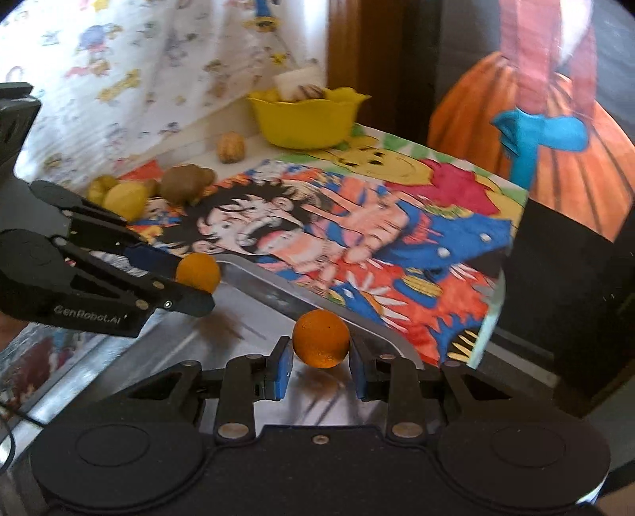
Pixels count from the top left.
Tell me how much more distant the point at 266,198 is than the point at 84,375. Give it in mm. Roughly is fine. -> 199 mm
Distance between the point at 362,235 and the point at 273,51 please
Give it in mm. Roughly is fine. -> 429 mm
Need depth of the point at 455,141 from the camera. Give it in mm. Roughly is fine. -> 657 mm
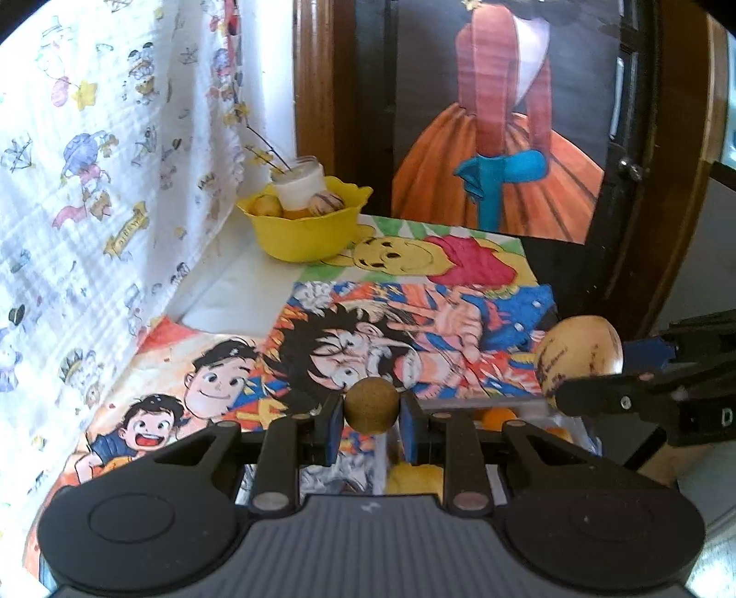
Tell me how much more distant the point at 229,112 is than the point at 485,488. Give it in mm. Roughly is fine. -> 348 mm
Distance between the point at 403,344 and the point at 485,488 please
Give it in mm. Roughly is fine. -> 339 mm
Need depth of the point at 246,71 from the camera. Give it in mm. Roughly is fine. -> 453 mm
